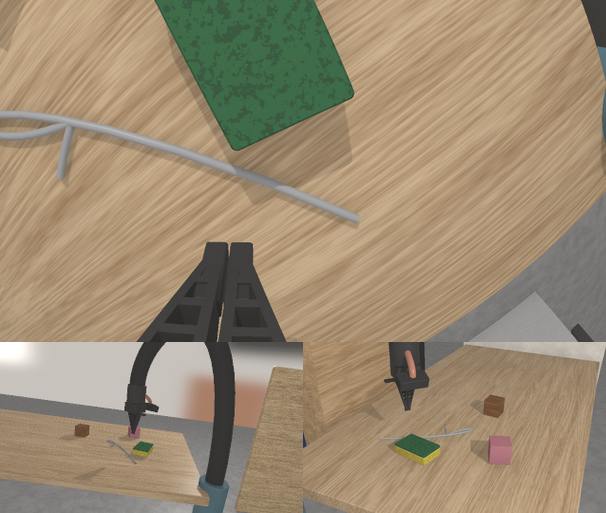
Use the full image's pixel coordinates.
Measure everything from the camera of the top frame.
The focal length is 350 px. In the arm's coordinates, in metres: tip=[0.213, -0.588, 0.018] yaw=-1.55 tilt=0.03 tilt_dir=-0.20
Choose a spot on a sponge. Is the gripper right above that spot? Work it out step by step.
Sponge: pixel (252, 47)
Going straight down, the gripper lands at: (243, 157)
Gap right in the picture ~ 0.006 m
Gap up in the picture ~ 0.058 m
Picture right, in the arm's axes = (cos(yaw), sin(yaw)) = (cos(-1.55), sin(-1.55)) = (0.021, -1.000)
Picture up, in the arm's axes = (-sin(yaw), cos(yaw)) = (1.000, 0.021)
Move = gap right * picture right + gap up * picture up = 0.006 * (0.021, -1.000) + 0.058 * (1.000, 0.021) = (0.058, -0.005) m
Goal = tip + move = (0.213, -0.588) + (0.058, -0.005) = (0.271, -0.593) m
Distance to move = sqrt(0.058**2 + (-0.005)**2) = 0.058 m
Lined up (within 0.02 m)? 0.058 >= 0.02, so no
